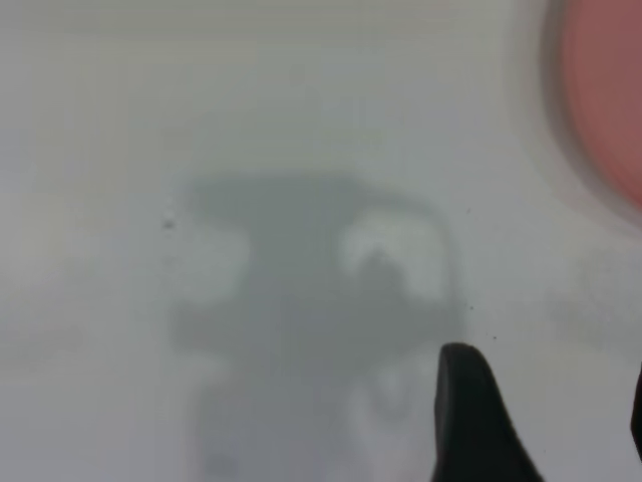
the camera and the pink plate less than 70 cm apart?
Yes.
